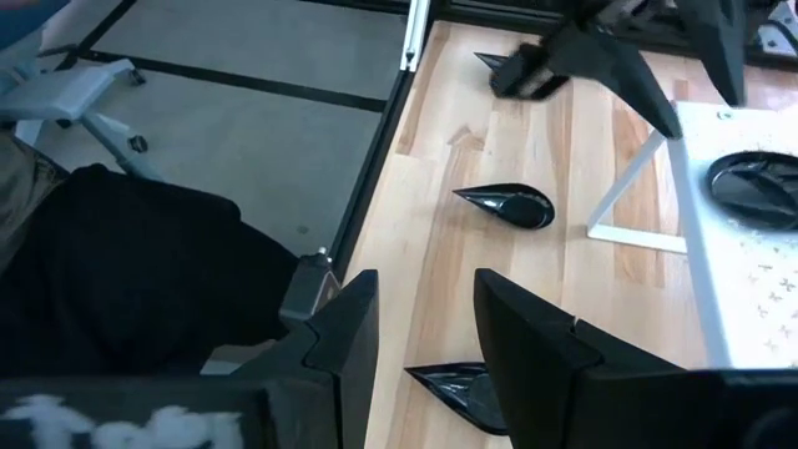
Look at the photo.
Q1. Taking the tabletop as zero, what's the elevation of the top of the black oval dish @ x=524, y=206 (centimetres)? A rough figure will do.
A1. 2

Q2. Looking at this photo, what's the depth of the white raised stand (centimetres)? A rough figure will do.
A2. 19

